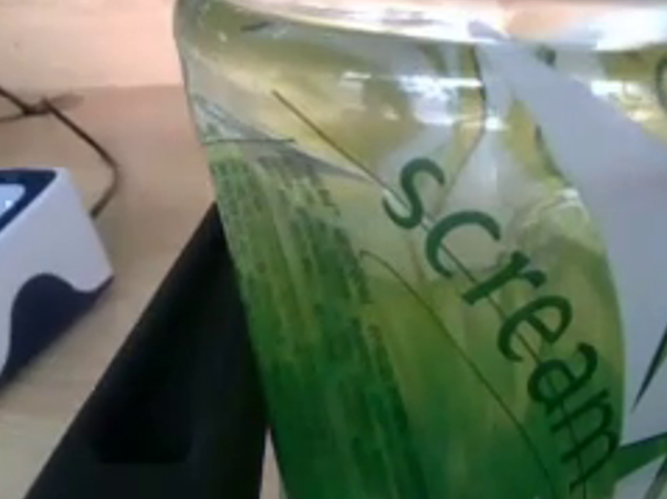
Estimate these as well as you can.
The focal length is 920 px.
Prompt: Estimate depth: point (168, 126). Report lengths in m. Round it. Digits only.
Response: 0.65

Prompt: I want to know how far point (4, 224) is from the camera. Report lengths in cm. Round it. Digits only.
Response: 38

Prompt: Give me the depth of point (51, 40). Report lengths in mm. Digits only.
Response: 790

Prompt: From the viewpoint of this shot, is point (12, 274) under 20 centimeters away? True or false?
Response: false

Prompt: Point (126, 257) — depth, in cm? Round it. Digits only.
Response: 48

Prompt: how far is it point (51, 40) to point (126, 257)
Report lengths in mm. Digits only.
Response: 385

